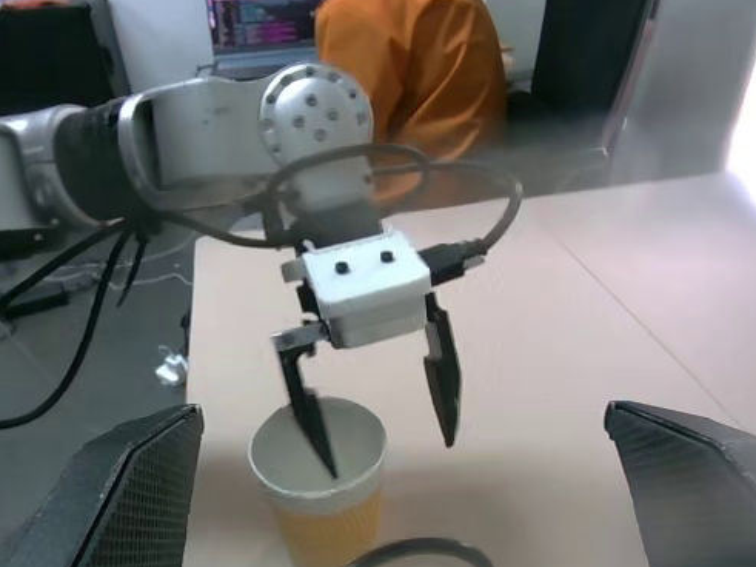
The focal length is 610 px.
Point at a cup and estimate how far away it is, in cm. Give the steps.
Pixel: (327, 513)
Opposite edges: (271, 508), (383, 457)
Span in the image = √((383 - 271)² + (508 - 457)²) = 123 px
True span ≈ 6.4 cm
Distance = focal length · true span / span in the image = 610 · 6.4 / 123 = 31.7 cm
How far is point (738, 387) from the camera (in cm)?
46.4
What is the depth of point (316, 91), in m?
0.287
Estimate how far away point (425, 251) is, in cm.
29.8
